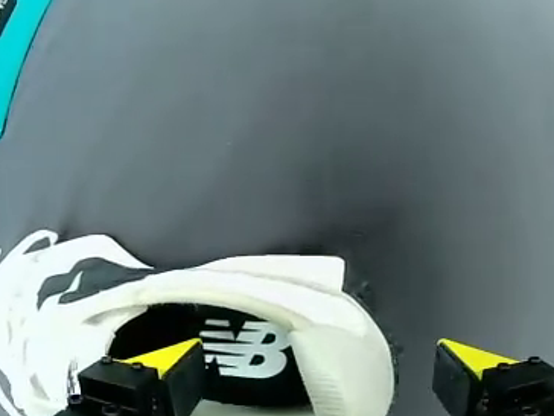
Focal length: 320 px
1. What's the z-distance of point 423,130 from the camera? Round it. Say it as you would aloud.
Nineteen centimetres.
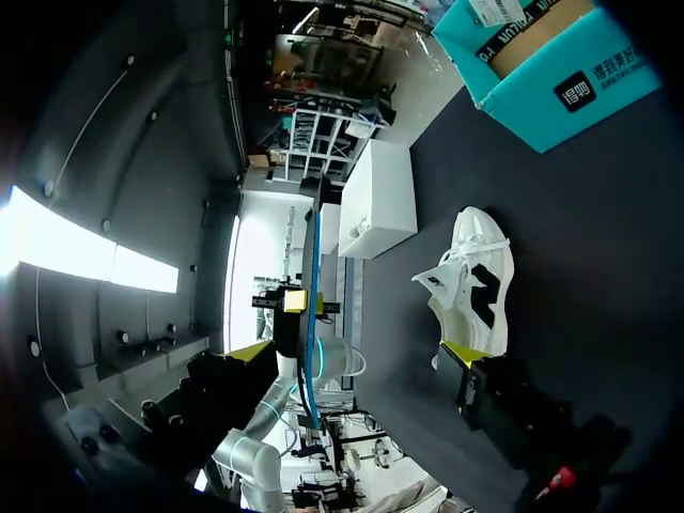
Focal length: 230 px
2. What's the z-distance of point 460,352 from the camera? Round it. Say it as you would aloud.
Nine centimetres.
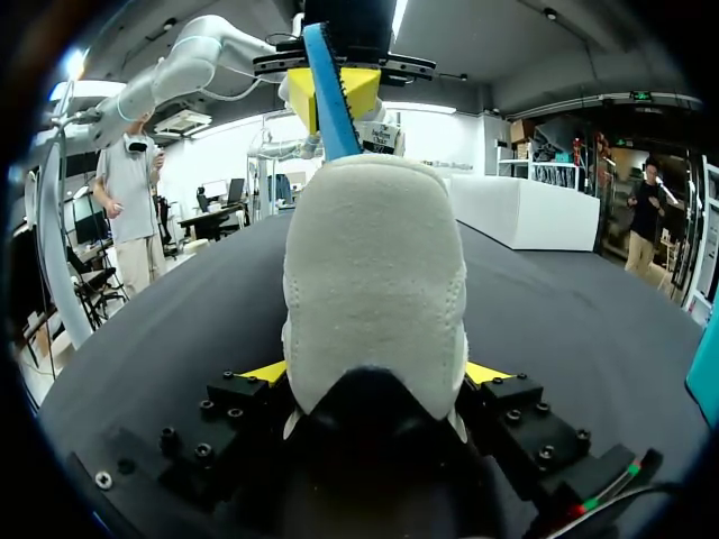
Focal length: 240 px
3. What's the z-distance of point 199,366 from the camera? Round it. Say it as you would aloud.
Fourteen centimetres.
